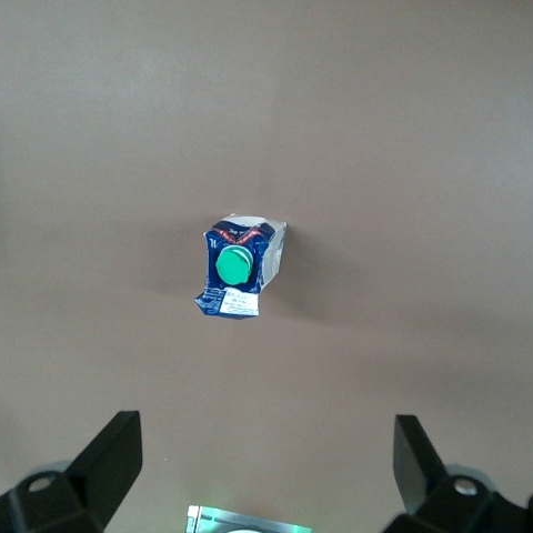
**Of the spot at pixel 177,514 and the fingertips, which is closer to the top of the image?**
The fingertips.

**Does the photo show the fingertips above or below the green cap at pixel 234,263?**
Below.

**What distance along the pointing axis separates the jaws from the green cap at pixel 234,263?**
0.223 m.

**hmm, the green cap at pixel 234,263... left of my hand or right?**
Left.

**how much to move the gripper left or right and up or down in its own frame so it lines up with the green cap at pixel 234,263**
0.045 m to the left, 0.038 m up.

